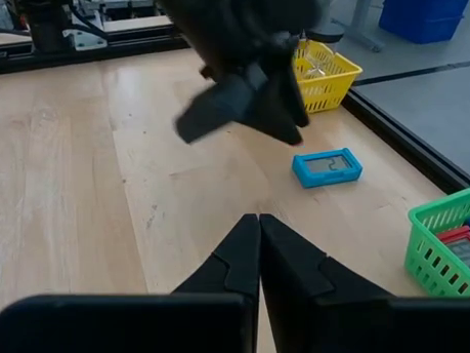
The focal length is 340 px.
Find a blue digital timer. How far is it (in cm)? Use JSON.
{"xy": [331, 167], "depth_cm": 34.3}
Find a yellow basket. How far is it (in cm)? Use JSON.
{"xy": [324, 90], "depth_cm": 41.3}
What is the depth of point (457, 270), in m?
0.215
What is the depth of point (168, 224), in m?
0.301
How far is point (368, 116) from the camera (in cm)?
41.2
